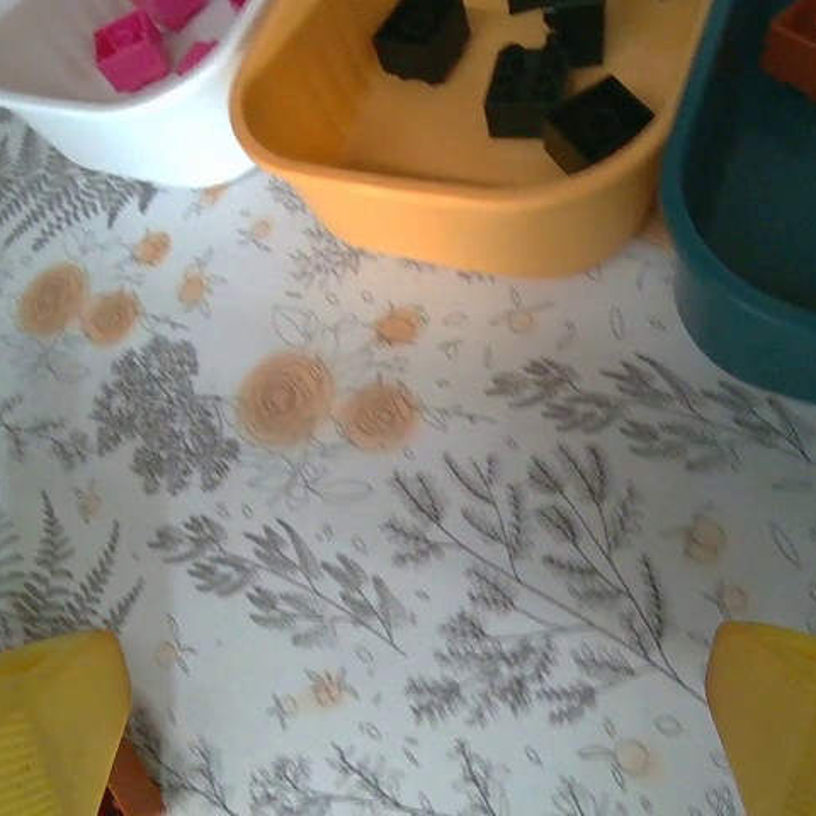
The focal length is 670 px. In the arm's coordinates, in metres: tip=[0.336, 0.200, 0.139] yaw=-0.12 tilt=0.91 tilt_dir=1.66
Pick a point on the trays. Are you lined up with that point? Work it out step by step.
Trays: at (439, 223)
Where the gripper would land if lowered vertically: (522, 693)
Gap right in the picture ≈ -0.008 m
Gap up in the picture ≈ 0.143 m
Picture right, in the arm's axes = (cos(yaw), sin(yaw)) = (cos(-0.12), sin(-0.12)) = (0.993, -0.120)
Picture up, in the arm's axes = (-sin(yaw), cos(yaw)) = (0.120, 0.993)
Move = gap right * picture right + gap up * picture up = -0.008 * (0.993, -0.120) + 0.143 * (0.120, 0.993) = (0.009, 0.143) m
New position = tip + move = (0.336, 0.200) + (0.009, 0.143) = (0.345, 0.343) m
Distance to move = sqrt(0.009^2 + 0.143^2) = 0.143 m
Lined up (within 0.02 m)? 0.143 >= 0.02, so no
